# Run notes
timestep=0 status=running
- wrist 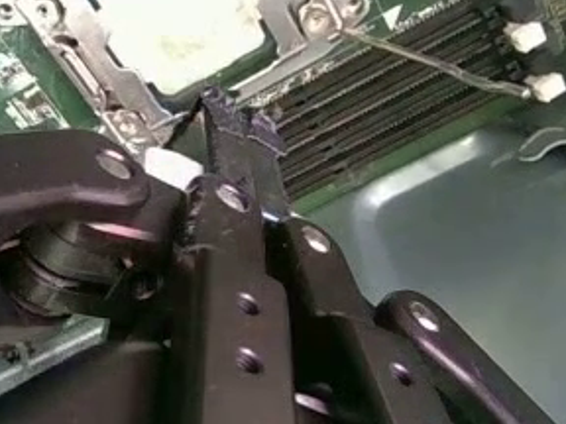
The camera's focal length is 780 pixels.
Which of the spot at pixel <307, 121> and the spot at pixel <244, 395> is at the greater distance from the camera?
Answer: The spot at pixel <307, 121>.
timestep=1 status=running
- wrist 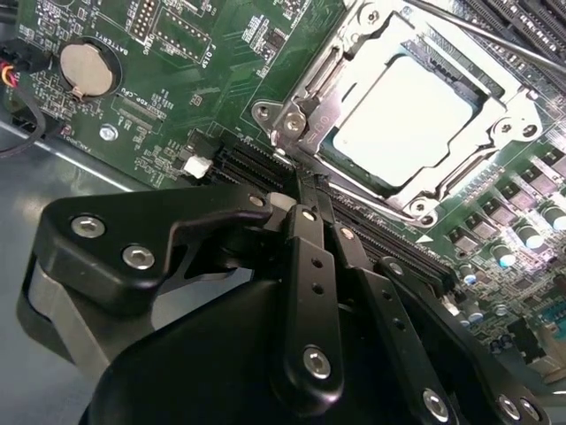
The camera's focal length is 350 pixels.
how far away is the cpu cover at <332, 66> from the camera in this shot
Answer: Approx. 12.8 centimeters.
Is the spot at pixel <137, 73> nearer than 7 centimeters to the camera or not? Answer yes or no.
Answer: No.
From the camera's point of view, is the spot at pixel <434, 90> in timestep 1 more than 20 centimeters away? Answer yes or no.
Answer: No.
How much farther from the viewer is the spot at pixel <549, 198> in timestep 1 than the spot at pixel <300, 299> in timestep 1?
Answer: Approx. 8.3 centimeters.
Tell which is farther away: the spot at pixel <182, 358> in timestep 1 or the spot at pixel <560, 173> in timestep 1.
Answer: The spot at pixel <560, 173> in timestep 1.
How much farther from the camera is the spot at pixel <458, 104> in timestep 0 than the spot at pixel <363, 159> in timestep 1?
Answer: 12.5 centimeters.
